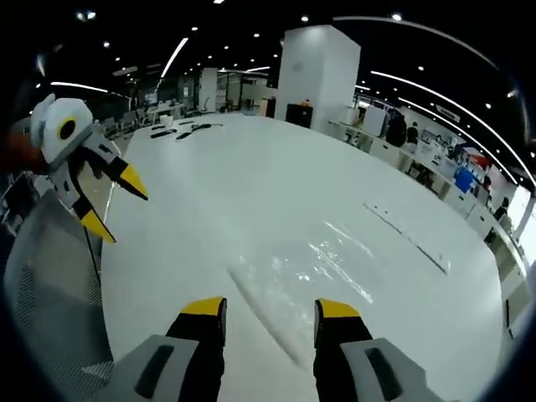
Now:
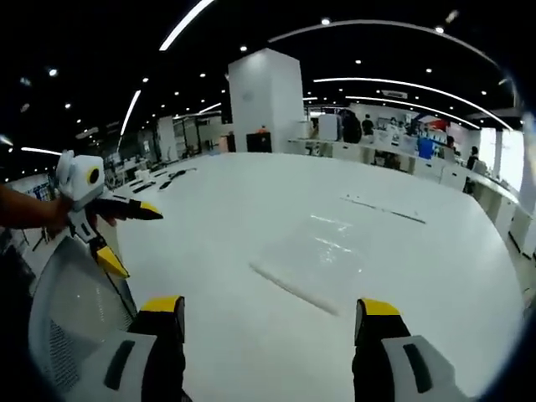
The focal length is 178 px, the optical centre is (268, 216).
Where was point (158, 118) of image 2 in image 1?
[203, 67]
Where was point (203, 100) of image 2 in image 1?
[252, 60]
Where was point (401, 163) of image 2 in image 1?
[434, 183]
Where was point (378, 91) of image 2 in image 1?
[432, 104]
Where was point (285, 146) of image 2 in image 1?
[324, 127]
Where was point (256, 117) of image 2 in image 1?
[302, 90]
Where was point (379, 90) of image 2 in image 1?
[434, 104]
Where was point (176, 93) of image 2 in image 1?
[225, 47]
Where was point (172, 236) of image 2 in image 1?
[163, 200]
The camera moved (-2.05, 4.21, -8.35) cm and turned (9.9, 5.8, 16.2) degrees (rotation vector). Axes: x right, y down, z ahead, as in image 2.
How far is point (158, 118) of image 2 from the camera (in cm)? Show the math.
Match in image 1: (203, 67)
Lens distortion: too large to triangulate
Depth ~ 456.8 cm
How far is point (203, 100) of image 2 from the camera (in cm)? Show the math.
Match in image 1: (252, 60)
Lens distortion: too large to triangulate
Depth ~ 475.1 cm
